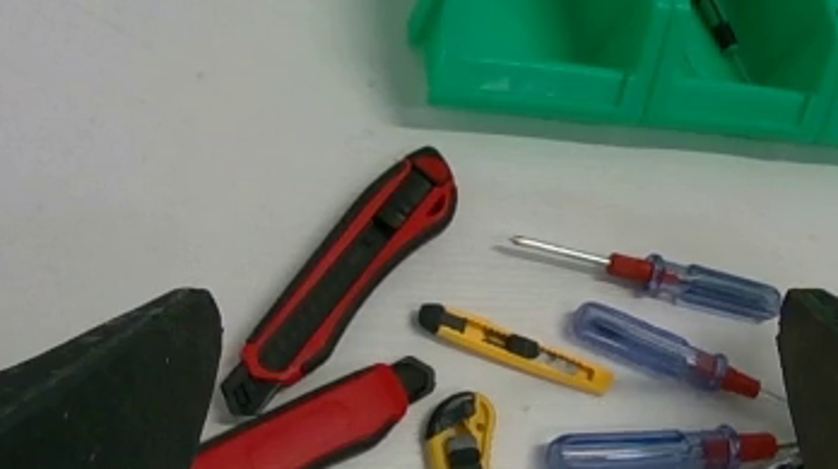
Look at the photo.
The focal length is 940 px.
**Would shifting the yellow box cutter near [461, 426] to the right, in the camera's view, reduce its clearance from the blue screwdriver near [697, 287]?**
Yes.

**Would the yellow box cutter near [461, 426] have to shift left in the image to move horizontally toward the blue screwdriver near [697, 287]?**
No.

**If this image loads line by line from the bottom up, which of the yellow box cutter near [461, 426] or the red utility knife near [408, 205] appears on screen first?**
The yellow box cutter.

